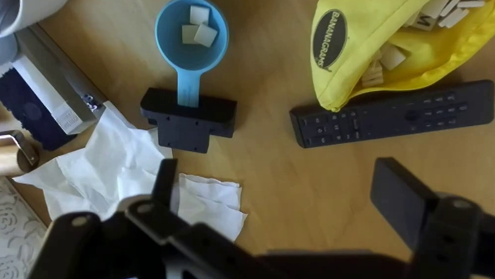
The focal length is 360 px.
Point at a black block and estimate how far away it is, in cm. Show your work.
Position in the image: (188, 124)
Edge pixels: (142, 114), (233, 129)
Apparent size = √((233 − 142)² + (129 − 114)²) = 92 px
True size ≈ 9.6 cm
Distance = focal length × true size / apparent size = 360 × 9.6 / 92 = 37.6 cm
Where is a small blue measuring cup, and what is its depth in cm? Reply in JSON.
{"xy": [191, 58], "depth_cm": 35.6}
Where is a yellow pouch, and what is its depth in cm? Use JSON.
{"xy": [365, 11], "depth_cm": 29.3}
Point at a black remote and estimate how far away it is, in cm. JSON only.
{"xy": [389, 114], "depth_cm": 34.7}
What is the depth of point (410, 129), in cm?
34.9
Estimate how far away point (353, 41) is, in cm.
30.7
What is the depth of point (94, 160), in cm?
45.7
